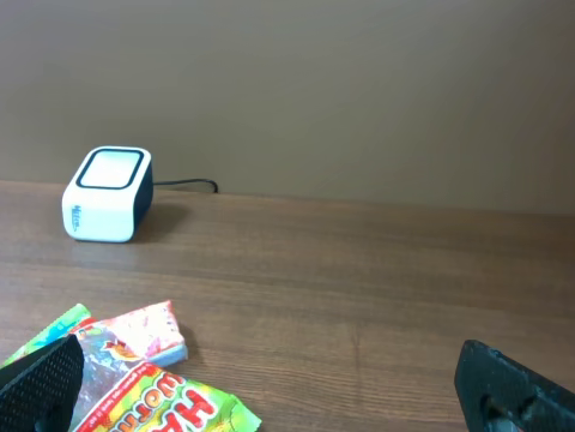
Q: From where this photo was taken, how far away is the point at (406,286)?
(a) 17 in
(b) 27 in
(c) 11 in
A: a
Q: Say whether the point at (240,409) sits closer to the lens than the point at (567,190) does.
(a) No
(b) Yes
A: b
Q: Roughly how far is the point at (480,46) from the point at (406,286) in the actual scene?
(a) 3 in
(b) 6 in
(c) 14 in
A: c
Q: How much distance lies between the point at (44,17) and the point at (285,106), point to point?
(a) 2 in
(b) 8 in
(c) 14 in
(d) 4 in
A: c
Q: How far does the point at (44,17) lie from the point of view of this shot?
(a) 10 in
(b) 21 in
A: b
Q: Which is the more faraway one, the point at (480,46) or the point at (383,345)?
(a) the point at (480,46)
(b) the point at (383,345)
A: a
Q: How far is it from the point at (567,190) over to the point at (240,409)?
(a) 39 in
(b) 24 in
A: b
